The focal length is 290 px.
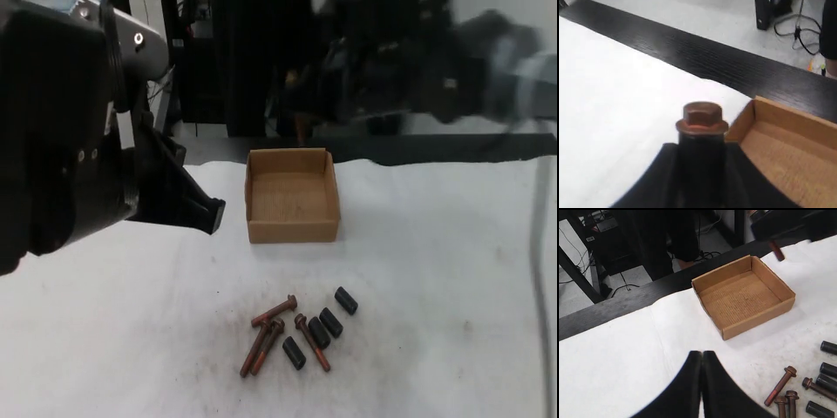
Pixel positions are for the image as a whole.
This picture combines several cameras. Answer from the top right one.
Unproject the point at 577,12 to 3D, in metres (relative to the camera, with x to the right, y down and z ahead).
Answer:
(-0.325, -0.246, 0.779)

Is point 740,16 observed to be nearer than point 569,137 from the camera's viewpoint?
No

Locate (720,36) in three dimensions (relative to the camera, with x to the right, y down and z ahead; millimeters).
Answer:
(129, -388, 1658)

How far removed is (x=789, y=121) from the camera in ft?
1.21

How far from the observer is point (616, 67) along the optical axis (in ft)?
1.84

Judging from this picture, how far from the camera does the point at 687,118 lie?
10.9cm

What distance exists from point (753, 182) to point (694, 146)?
0.083ft

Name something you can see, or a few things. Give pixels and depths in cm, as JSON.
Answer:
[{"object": "cardboard box", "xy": [795, 118], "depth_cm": 36.0}]

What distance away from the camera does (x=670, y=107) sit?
18.29 inches

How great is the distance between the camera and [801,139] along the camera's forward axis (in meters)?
0.37

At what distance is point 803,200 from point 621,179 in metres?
0.23

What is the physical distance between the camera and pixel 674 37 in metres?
0.62

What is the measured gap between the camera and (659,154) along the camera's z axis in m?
0.11

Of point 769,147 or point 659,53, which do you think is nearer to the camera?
point 769,147

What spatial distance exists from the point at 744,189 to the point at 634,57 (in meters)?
0.52

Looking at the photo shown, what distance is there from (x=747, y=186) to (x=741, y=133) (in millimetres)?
307

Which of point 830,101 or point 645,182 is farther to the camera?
point 830,101

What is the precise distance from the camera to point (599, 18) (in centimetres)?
69.7
